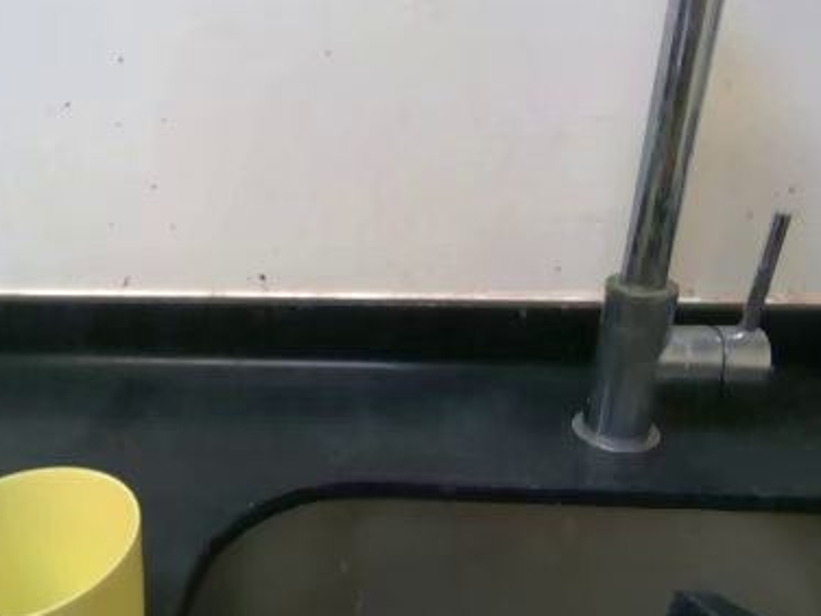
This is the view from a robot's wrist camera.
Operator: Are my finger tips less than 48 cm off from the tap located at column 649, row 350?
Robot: yes
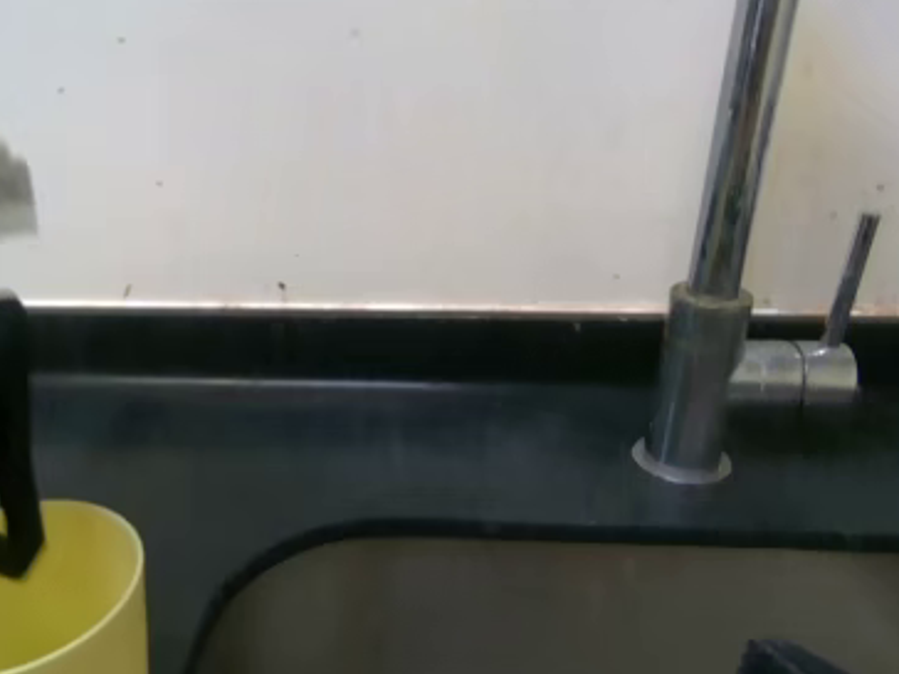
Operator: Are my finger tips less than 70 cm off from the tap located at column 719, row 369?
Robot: yes
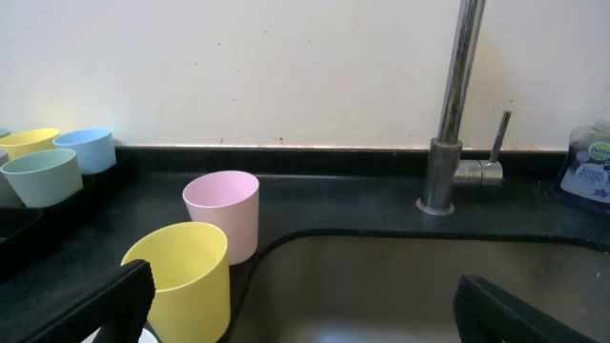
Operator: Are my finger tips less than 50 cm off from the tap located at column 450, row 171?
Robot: yes
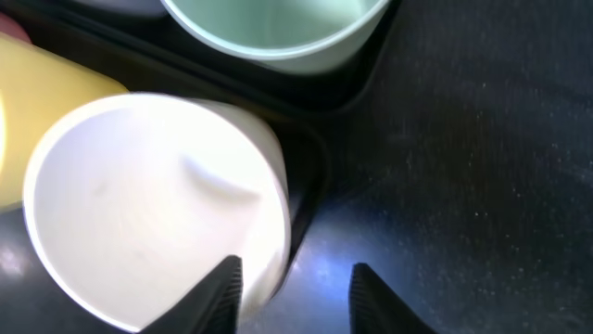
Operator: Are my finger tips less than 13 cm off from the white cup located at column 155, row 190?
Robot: yes
